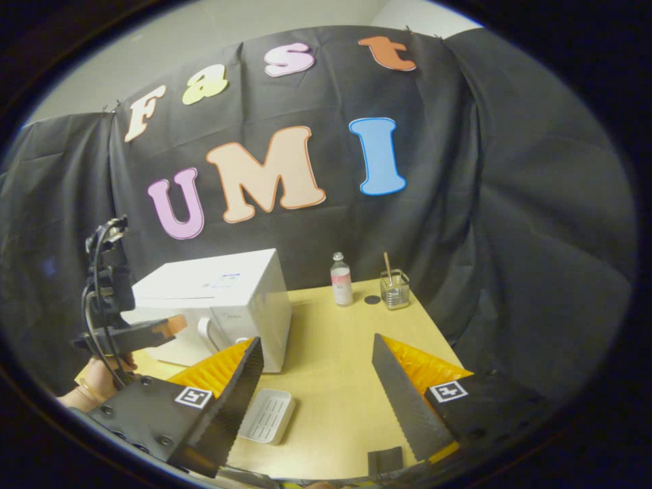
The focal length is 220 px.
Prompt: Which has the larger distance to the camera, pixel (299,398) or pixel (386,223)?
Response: Pixel (386,223).

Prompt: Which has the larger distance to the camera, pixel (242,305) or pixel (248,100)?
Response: Pixel (248,100).

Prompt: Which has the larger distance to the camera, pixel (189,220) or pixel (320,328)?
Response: Pixel (189,220).

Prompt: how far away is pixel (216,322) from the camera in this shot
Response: ~34.7 centimeters.

